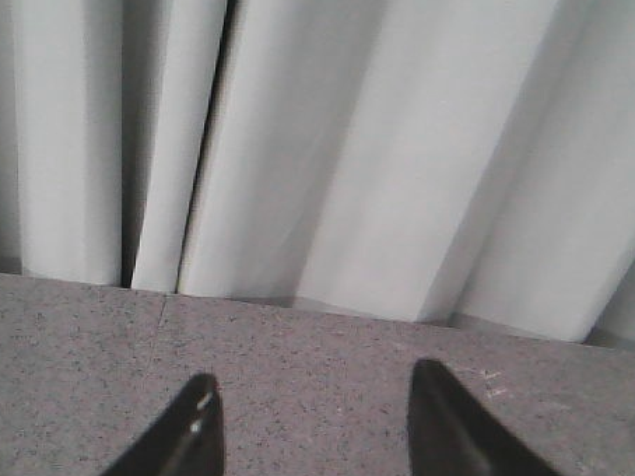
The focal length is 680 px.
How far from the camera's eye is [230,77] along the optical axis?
516mm

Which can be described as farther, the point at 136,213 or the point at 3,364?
the point at 136,213

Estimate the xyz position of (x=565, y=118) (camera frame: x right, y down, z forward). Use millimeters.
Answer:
(210, -101, 581)

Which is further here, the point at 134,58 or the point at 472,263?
the point at 472,263

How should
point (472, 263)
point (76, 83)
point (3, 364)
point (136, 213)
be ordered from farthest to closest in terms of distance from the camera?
point (472, 263) > point (136, 213) > point (3, 364) > point (76, 83)

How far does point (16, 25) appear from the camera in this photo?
0.512 meters

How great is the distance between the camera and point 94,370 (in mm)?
571

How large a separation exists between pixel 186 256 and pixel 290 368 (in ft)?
0.465

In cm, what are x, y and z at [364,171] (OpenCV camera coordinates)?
(4.2, -5.9, 61.1)

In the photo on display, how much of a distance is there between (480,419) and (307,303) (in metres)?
0.632

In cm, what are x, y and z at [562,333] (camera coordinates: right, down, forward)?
(25.1, 9.8, 70.2)

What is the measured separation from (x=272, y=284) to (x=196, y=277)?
82mm

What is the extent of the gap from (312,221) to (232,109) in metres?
0.162

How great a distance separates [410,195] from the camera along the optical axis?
60.5 centimetres

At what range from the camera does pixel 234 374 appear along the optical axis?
593mm

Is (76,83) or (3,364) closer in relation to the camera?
(76,83)

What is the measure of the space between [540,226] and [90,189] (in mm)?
408

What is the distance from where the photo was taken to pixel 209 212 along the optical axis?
0.594m

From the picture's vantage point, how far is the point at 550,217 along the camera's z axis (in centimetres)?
63.7

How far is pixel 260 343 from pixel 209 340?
0.153ft

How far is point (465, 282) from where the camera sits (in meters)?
0.687

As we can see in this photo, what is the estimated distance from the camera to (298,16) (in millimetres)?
494

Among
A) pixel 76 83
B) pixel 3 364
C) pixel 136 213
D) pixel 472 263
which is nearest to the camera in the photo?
pixel 76 83
